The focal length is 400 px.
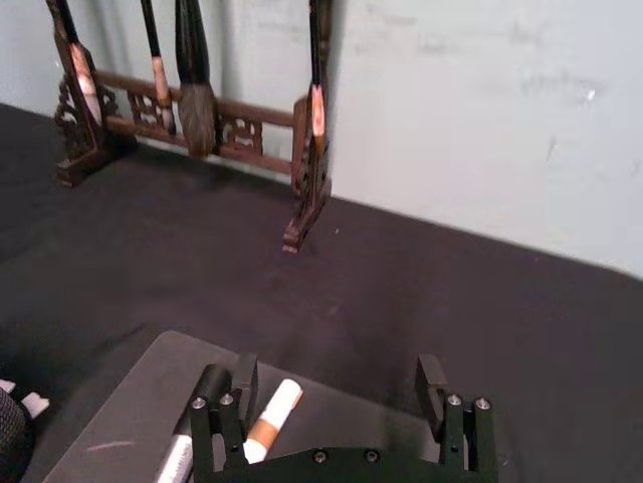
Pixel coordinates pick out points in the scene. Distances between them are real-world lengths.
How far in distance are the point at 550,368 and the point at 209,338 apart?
245 mm

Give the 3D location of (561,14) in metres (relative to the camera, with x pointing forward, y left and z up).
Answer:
(0.263, -0.163, 0.153)

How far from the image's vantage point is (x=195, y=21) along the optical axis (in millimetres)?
288

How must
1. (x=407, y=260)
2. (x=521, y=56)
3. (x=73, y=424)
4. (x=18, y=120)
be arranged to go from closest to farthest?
(x=73, y=424)
(x=521, y=56)
(x=407, y=260)
(x=18, y=120)

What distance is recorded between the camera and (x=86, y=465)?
217 millimetres

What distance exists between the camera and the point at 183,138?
0.376 meters

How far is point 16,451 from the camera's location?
20.9 centimetres

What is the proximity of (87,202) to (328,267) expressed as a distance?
0.822 feet

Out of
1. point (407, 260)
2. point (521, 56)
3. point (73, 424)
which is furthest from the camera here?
point (407, 260)

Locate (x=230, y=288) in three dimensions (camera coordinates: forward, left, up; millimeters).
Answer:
(321, 72, -38)

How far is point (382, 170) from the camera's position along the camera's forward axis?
383mm

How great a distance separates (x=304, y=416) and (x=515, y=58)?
290mm

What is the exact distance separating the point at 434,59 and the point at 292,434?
28.8 centimetres

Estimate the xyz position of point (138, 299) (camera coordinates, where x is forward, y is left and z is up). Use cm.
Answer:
(30.7, 14.1, -4.5)

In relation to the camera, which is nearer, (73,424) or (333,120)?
(73,424)

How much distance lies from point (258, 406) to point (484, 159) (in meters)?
0.268

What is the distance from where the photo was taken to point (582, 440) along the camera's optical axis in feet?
0.803

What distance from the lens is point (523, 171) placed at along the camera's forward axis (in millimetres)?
334

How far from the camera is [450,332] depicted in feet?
0.982

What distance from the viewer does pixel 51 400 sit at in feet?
0.798

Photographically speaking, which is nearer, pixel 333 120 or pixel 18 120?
pixel 333 120

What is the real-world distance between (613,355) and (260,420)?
10.24 inches
